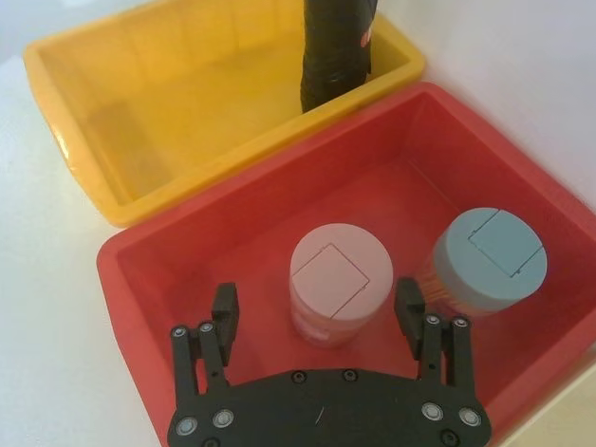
- the worktop at [35, 307] camera depth: 25 cm.
- the pink-lidded jar at [338, 294] camera depth: 17 cm.
- the spot at pixel [527, 309] camera depth: 24 cm.
